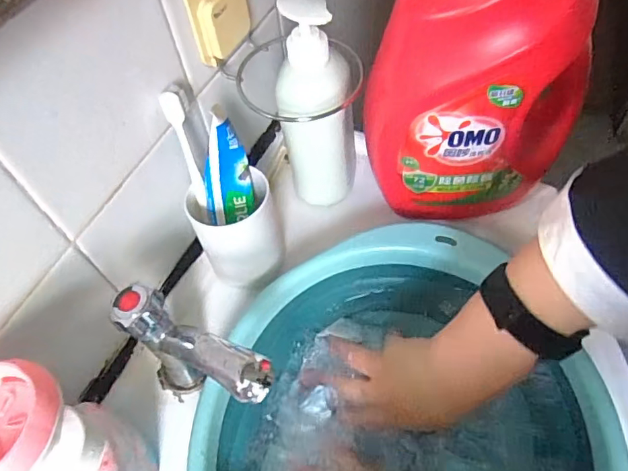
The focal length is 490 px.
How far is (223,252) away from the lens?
0.420 metres

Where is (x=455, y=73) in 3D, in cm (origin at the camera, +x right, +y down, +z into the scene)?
(9.9, -11.4, 32.7)

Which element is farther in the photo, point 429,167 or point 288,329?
point 288,329

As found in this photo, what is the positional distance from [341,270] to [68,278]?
0.222 m

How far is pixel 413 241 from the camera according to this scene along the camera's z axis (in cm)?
43.8

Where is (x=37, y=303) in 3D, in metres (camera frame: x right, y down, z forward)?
(-0.182, 0.043, 0.333)

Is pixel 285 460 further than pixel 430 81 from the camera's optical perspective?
Yes

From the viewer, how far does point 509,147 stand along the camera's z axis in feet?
1.302

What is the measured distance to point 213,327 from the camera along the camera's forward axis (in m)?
0.461

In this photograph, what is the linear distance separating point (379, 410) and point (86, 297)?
251mm

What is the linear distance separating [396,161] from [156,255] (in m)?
0.228

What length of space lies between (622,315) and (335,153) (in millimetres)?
298

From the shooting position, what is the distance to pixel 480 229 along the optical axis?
490 millimetres

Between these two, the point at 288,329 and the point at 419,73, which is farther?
the point at 288,329

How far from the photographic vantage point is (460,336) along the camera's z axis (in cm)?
34.5

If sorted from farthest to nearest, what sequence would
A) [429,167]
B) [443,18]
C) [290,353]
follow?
1. [290,353]
2. [429,167]
3. [443,18]

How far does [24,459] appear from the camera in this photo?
0.836 ft

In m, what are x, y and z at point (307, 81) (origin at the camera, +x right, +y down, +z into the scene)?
(-0.005, -0.133, 0.404)

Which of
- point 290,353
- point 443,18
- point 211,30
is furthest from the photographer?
point 290,353

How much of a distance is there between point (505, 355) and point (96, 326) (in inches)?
12.03

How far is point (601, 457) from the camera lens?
366 mm

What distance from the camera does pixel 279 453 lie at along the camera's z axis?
0.428 meters

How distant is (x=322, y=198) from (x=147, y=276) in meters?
0.187
